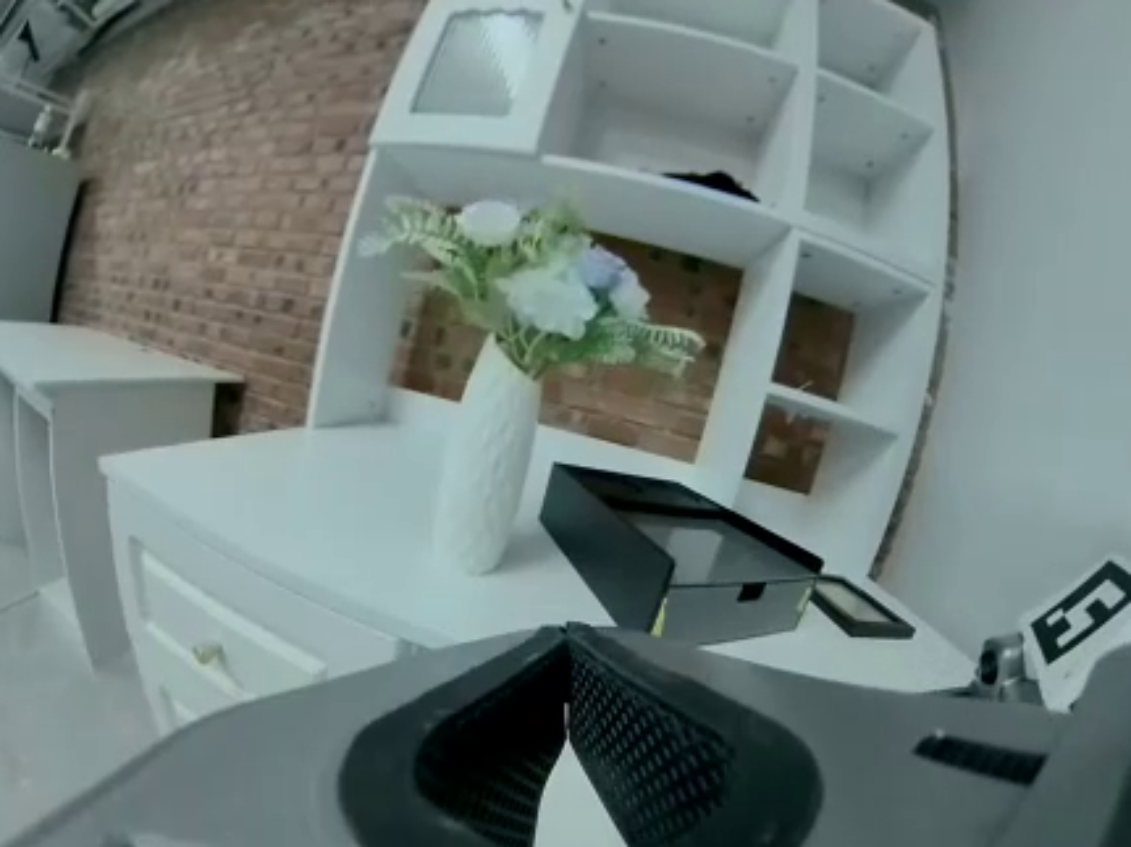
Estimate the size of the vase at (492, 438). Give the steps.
Real size ≈ 17.4 cm
Opposite edges: (457, 568), (513, 363)
Size in the image = sqrt((513 - 457)^2 + (568 - 363)^2) = 213 px
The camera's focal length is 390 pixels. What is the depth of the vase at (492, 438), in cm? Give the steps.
Distance from the camera = focal length * real size / size in the image = 390 * 17.4 / 213 = 31.9 cm
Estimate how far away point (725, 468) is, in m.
0.58
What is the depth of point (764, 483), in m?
0.82
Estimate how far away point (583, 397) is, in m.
0.85
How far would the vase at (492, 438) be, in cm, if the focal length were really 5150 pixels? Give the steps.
Distance from the camera = focal length * real size / size in the image = 5150 * 17.4 / 213 = 420.7 cm
